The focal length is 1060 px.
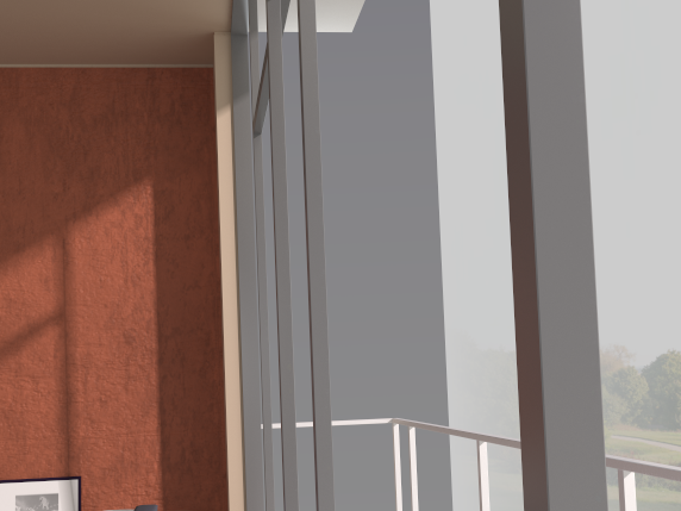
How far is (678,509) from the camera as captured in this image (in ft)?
67.4

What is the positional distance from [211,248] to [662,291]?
54.6ft

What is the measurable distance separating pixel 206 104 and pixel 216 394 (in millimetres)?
1684

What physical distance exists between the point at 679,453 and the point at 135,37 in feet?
57.7

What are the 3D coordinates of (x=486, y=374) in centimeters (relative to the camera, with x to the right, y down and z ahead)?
(319, 261, 2298)

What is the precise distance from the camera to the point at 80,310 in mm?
5962

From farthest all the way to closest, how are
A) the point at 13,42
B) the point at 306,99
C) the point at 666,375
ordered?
the point at 666,375, the point at 13,42, the point at 306,99

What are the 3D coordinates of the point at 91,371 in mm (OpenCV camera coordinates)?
(-1403, 651, 5931)

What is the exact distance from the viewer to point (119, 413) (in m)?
5.92

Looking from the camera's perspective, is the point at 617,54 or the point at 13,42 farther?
the point at 617,54

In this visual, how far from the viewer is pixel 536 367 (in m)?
0.62

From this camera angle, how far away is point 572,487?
1.98 feet

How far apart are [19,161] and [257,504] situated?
237 cm

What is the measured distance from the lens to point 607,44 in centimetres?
2213

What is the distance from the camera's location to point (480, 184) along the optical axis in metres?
23.4

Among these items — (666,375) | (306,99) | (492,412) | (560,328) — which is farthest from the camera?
(492,412)

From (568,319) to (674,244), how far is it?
21.5m

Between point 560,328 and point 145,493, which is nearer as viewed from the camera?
point 560,328

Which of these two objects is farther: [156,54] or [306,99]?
[156,54]

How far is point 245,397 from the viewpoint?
17.8 ft

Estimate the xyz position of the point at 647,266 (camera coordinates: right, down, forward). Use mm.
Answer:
(6201, 221, 21303)

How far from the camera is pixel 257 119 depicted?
14.3 feet

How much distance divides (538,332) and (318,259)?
173cm
